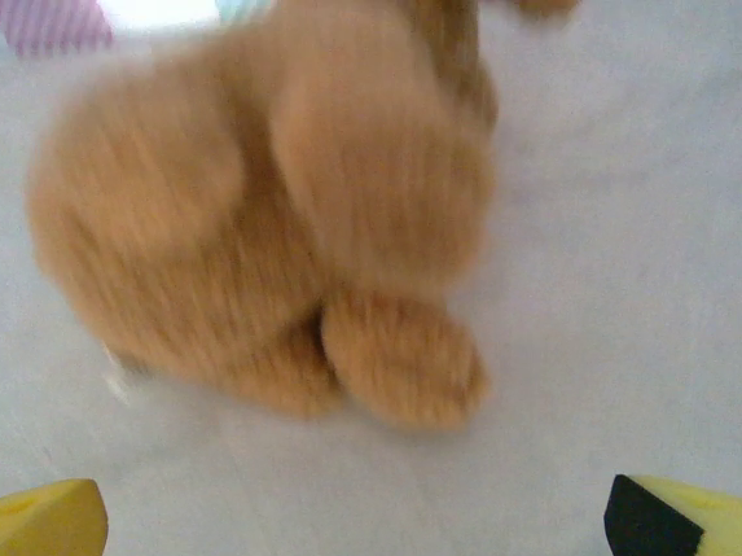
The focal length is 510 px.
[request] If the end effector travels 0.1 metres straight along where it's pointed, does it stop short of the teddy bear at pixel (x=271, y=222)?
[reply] no
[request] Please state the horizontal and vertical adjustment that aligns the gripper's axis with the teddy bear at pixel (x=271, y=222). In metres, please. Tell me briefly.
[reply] Translate 0.023 metres left and 0.032 metres up.
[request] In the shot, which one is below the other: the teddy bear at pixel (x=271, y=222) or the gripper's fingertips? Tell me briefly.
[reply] In the shot, the gripper's fingertips are below the teddy bear at pixel (x=271, y=222).
